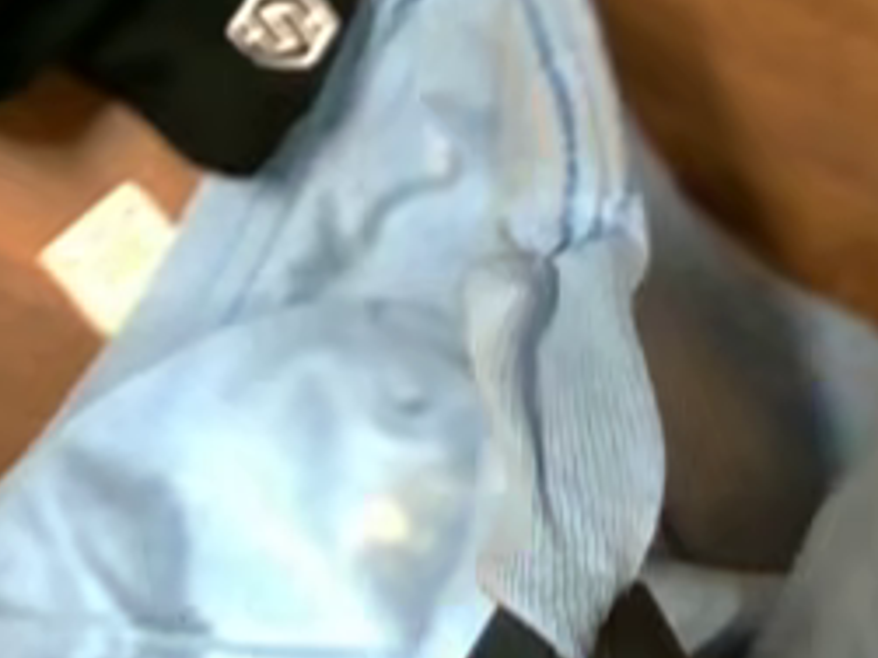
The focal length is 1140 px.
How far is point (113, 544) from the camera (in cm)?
23.3
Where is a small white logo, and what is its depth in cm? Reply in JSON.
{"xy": [281, 29], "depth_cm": 22.2}
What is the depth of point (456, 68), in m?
0.231
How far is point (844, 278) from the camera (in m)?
0.256
